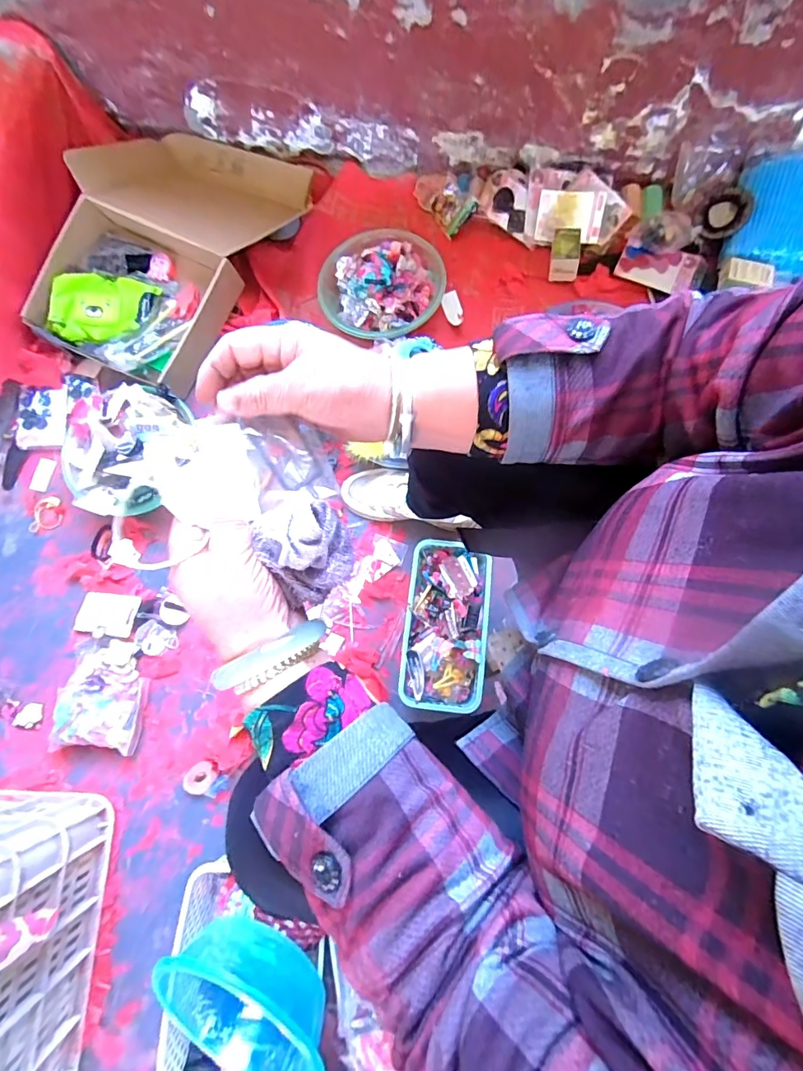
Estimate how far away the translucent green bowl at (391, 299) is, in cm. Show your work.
Opposite edges: (317, 283), (447, 283)
Actual size ~ 24.8 cm
Apparent size = 447 - 317 = 130 px
Focal length ~ 460 px
Distance from the camera = focal length * actual size / apparent size = 460 * 24.8 / 130 = 87.8 cm
